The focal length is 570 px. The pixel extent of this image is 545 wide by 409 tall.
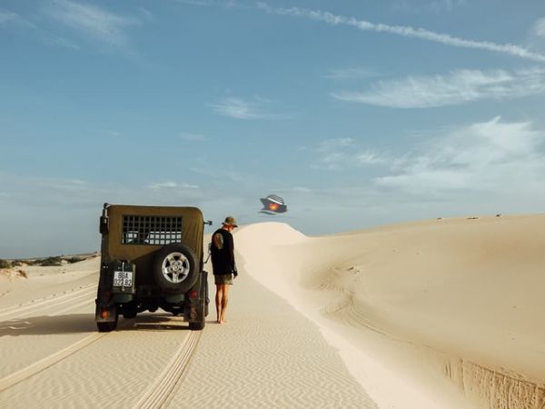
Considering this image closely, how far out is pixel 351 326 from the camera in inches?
666

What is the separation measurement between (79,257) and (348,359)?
234ft

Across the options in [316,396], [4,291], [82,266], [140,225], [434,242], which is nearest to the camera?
[316,396]

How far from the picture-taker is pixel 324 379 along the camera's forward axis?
7.10 m

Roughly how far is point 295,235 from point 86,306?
1467 inches

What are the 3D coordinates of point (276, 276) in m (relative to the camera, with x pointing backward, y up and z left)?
(-32.75, -4.18, -0.24)

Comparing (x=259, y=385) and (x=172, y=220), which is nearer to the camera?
(x=259, y=385)

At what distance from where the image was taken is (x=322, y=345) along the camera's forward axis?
983 centimetres

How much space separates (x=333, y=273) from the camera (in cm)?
3186

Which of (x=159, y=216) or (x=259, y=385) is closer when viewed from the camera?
(x=259, y=385)

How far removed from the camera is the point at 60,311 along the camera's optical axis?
1691 cm

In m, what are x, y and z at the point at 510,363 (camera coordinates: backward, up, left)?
(-12.42, -3.48, -5.21)

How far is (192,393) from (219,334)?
474 cm

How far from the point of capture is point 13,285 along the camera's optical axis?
31.0m

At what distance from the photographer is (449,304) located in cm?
2178

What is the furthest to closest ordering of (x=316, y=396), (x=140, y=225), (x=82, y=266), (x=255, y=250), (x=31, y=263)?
(x=31, y=263) → (x=82, y=266) → (x=255, y=250) → (x=140, y=225) → (x=316, y=396)

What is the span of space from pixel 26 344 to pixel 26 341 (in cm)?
37

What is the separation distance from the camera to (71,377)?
23.6 feet

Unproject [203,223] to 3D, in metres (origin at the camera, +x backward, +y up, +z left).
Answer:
(-11.57, -0.38, 1.42)

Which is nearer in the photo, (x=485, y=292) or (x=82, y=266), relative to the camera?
(x=485, y=292)

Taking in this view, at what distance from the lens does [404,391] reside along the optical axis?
7246 millimetres

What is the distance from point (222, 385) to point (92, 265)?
46.2 meters

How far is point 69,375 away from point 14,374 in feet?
2.50
